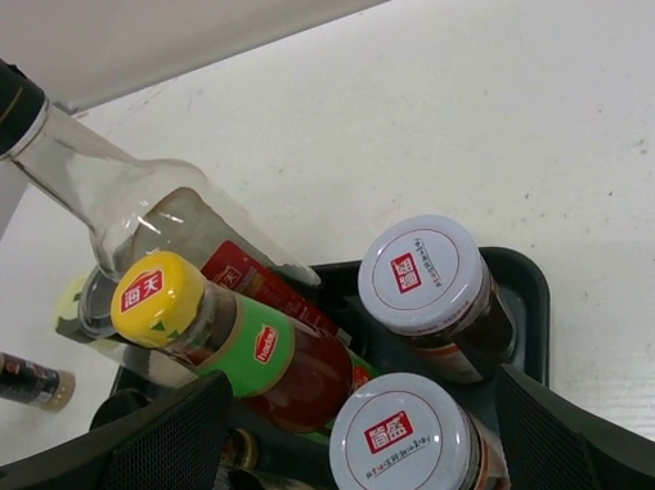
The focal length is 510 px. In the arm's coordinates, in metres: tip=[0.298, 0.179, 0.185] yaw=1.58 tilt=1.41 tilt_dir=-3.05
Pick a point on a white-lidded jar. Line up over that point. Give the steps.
White-lidded jar: pixel (408, 452)
Going straight down, the gripper lands at: (442, 437)
Error right in the picture ≈ -0.016 m
Error up in the picture ≈ -0.004 m
Picture right, in the arm's axes = (cos(yaw), sin(yaw)) = (cos(1.58), sin(1.58)) = (-0.009, 1.000)
Picture up, in the arm's axes = (-sin(yaw), cos(yaw)) = (-1.000, -0.009)
Move = error right · picture right + error up · picture up = -0.016 · (-0.009, 1.000) + (-0.004) · (-1.000, -0.009) = (0.004, -0.016) m
New position = tip + move = (0.298, 0.179) + (0.004, -0.016) = (0.302, 0.163) m
Length of the move = √(0.004² + (-0.016)²) = 0.016 m
Lined up before the move (within 0.02 m)? 0.016 < 0.02, so yes
